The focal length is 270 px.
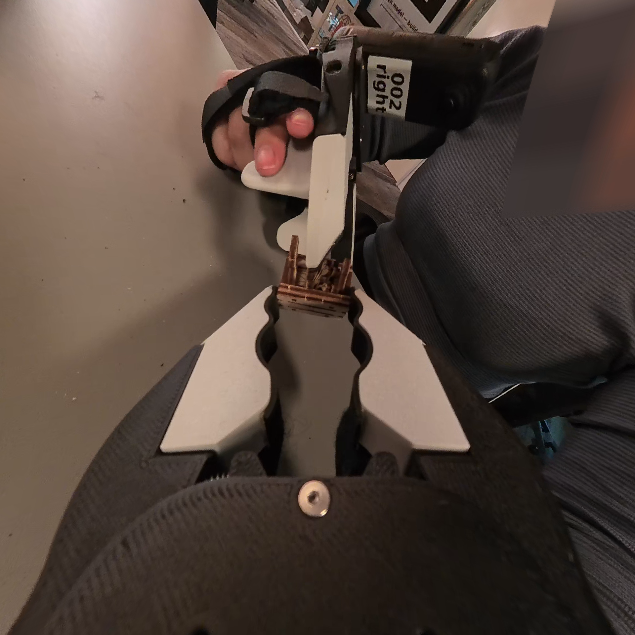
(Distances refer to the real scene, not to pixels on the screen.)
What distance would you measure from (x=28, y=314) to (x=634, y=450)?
0.364m

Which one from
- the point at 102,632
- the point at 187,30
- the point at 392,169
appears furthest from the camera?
the point at 392,169

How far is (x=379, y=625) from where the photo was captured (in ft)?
0.122

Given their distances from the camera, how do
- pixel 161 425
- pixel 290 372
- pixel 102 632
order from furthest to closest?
pixel 290 372 → pixel 161 425 → pixel 102 632

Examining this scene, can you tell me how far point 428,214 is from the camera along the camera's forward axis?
30.7 cm

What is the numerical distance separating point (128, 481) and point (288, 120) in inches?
6.01

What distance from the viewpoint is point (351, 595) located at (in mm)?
40

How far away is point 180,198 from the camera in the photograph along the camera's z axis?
18.5cm

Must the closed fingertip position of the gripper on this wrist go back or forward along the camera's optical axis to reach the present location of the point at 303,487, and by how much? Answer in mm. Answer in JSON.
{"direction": "back", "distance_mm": 101}

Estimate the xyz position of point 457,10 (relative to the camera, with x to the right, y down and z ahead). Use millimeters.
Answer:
(325, -713, 619)

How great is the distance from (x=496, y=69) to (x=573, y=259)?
166mm

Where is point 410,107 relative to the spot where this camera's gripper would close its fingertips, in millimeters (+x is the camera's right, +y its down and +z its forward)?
(67, -136, 40)

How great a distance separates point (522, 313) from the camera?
250 mm

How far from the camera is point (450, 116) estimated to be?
0.184 m

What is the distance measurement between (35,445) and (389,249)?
1.173 ft

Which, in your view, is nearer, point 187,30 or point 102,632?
point 102,632

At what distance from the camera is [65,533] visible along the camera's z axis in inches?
1.92

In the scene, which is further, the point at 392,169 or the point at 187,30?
the point at 392,169

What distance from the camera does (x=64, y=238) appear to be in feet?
0.418

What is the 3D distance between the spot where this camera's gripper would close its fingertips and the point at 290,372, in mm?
56

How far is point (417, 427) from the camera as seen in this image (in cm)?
6.7

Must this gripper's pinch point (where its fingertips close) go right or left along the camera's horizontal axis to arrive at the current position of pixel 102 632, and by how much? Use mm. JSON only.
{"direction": "left", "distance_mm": 30}

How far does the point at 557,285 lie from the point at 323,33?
506.9cm

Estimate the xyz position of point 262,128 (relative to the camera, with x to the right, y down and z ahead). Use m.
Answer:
(-0.029, -0.100, 0.140)

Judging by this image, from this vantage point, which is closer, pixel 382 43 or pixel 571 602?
pixel 571 602

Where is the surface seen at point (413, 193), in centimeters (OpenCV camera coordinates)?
(11.9, -15.4, 33.1)

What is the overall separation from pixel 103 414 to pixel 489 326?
308 millimetres
